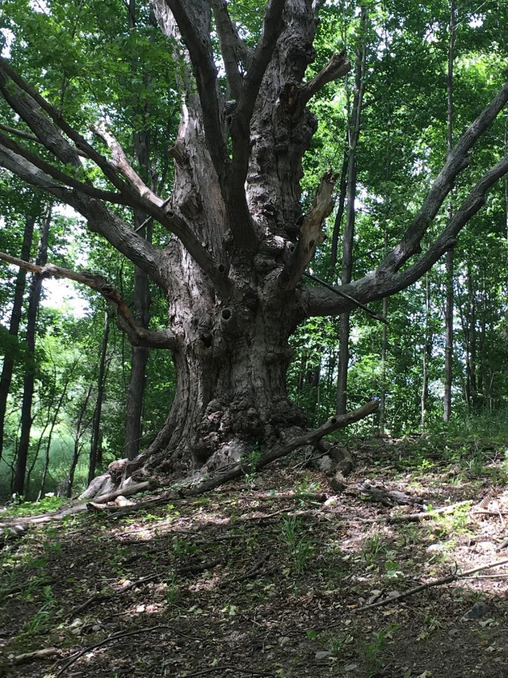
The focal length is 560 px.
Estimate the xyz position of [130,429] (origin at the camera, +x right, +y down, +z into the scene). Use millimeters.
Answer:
(-2761, 2021, 12500)

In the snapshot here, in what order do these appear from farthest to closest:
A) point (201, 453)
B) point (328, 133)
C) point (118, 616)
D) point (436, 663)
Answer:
point (328, 133) > point (201, 453) > point (118, 616) > point (436, 663)

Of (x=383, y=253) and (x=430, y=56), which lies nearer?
(x=430, y=56)

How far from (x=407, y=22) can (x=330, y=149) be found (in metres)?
4.64

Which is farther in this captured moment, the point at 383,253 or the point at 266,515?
the point at 383,253

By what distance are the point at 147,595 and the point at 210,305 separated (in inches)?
154

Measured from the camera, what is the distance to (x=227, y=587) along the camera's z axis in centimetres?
361

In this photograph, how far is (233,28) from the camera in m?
6.71

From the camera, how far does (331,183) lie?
5492mm

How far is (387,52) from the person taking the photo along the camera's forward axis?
14477 mm

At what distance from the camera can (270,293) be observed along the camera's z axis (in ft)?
21.2

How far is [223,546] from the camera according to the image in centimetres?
417

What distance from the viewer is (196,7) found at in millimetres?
7535

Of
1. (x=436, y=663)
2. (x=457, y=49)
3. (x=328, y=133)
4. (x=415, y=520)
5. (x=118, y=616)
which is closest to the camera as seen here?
(x=436, y=663)

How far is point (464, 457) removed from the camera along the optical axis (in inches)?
220

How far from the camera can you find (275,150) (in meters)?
7.30

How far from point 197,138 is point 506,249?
9.38m

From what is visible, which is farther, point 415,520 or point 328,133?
point 328,133

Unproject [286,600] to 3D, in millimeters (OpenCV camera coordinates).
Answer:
(192, 1568, 3348)

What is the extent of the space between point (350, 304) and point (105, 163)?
12.1ft

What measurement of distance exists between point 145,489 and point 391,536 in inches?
119

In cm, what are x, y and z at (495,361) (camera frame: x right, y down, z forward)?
(796, 75, 1844)

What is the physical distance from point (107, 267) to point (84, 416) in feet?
36.4
